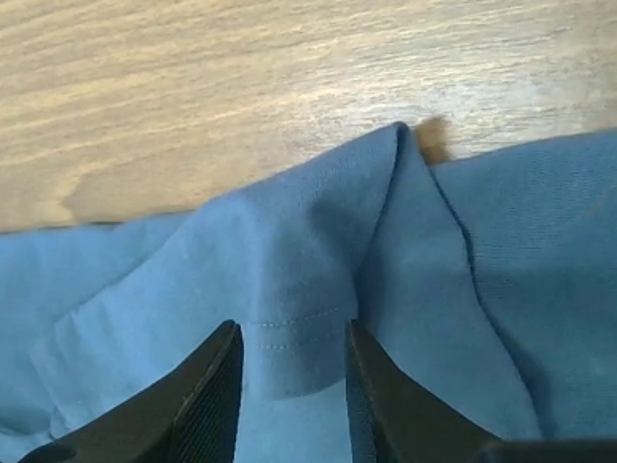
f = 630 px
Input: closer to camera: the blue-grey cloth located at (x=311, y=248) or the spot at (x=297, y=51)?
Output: the blue-grey cloth located at (x=311, y=248)
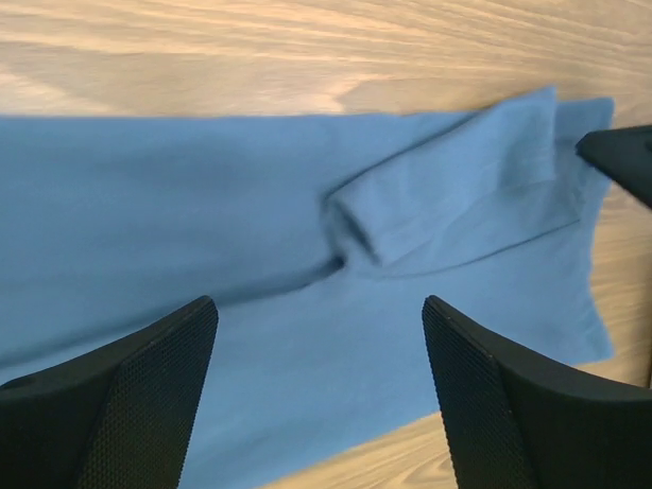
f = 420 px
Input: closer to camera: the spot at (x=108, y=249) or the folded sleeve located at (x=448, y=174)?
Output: the spot at (x=108, y=249)
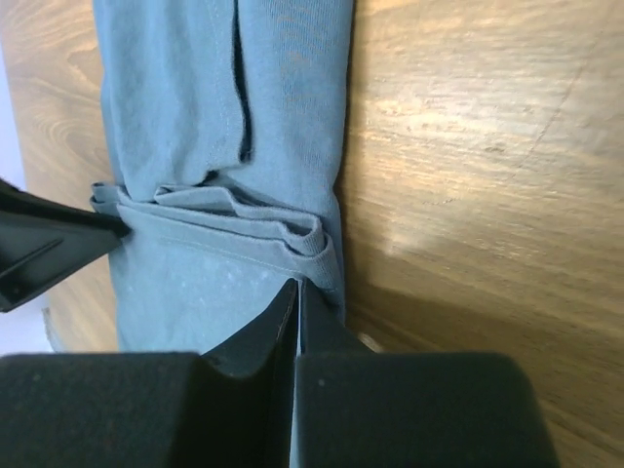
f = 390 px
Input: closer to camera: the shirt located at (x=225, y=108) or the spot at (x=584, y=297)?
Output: the spot at (x=584, y=297)
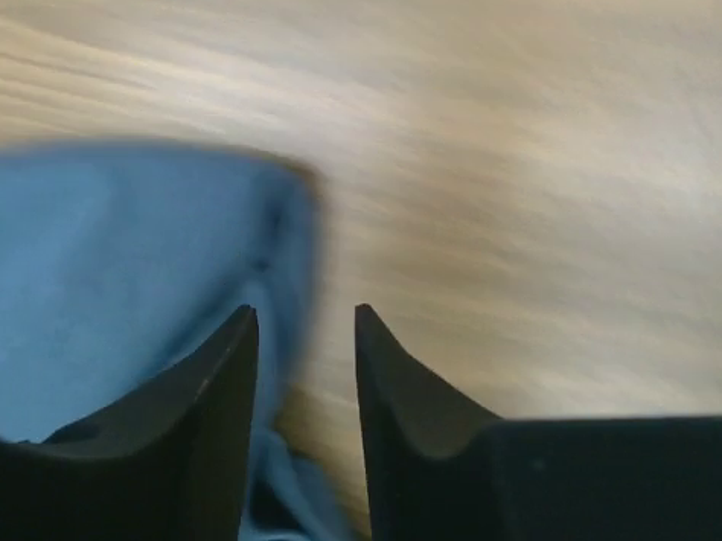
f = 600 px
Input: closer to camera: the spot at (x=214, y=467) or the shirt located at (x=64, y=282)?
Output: the spot at (x=214, y=467)
